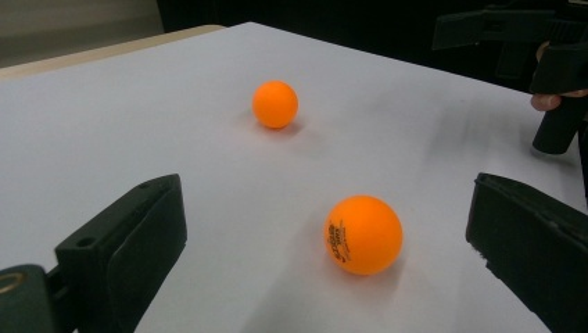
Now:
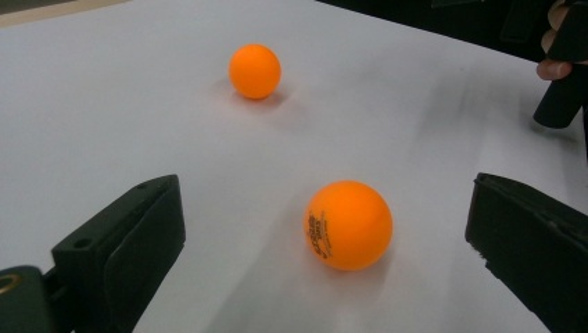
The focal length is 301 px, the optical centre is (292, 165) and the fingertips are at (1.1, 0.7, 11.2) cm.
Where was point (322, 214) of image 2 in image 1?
[340, 222]
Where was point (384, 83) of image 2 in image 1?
[393, 114]
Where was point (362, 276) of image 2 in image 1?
[377, 282]
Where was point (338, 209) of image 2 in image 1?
[354, 218]
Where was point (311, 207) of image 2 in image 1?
[330, 217]
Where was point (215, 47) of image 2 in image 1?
[237, 84]
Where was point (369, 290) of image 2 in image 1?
[384, 294]
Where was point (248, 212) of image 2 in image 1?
[272, 225]
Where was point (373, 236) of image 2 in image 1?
[386, 242]
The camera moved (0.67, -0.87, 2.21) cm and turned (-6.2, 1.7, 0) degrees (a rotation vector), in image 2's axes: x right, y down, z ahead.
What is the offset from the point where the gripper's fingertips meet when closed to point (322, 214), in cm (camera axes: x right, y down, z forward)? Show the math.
Same point in image 1: (340, 222)
Lens distortion: small
Corrected for the turn = (340, 222) rotated by (6.2, -1.7, 0) degrees = (330, 189)
Disparity in y = 189 - 214 = -25 px
Pixels from centre = 189 - 165 = 24 px
Depth = (focal length * move down - pixels from centre * move ahead) / disparity = (301 * (-0.87) - 24 * 2.21) / (-25) = (-261.87 - 53.04) / (-25) = -314.91 / (-25) = 12.6 cm
Right of the camera = (x - centre x) * depth / focal length = (322 - 292) * 12.6 / 301 = 1.3 cm
Down from the camera = (y - centre y) * depth / focal length = (214 - 165) * 12.6 / 301 = 2.1 cm
From the fingertips = (right, down, depth) - fingertips = (1.3, 2.1, 12.6) - (1.1, 0.7, 11.2) = (0.2, 1.4, 1.4) cm
Between the fingers? maybe
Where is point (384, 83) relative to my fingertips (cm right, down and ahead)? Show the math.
Same point in image 1: (393, 114)
Lens distortion: small
Corrected for the turn = (393, 114) rotated by (6.2, -1.7, 0) degrees = (385, 80)
Disparity in y = 80 - 83 = -3 px, too small to triangulate
Depth ≈ 28.3 cm
Right of the camera = (x - centre x) * depth / focal length = (384 - 292) * 28.3 / 301 = 8.6 cm
Down from the camera = (y - centre y) * depth / focal length = (83 - 165) * 28.3 / 301 = -7.7 cm
From the fingertips = (right, down, depth) - fingertips = (8.6, -7.7, 28.3) - (1.1, 0.7, 11.2) = (7.5, -8.4, 17.1) cm
Between the fingers? no
